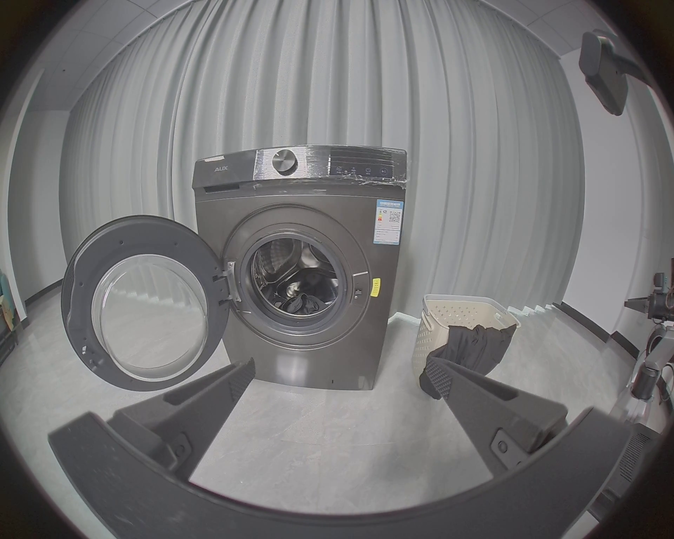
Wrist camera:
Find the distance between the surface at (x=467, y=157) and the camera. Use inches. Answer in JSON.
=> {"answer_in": 31.9}
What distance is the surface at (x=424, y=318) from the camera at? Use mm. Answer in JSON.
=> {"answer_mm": 676}
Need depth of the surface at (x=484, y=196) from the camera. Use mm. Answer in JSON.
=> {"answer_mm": 900}
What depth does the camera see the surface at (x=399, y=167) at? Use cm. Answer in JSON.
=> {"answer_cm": 39.0}
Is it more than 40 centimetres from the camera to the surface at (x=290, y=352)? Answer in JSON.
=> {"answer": true}
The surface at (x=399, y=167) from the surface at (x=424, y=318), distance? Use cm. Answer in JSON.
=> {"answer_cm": 56.4}
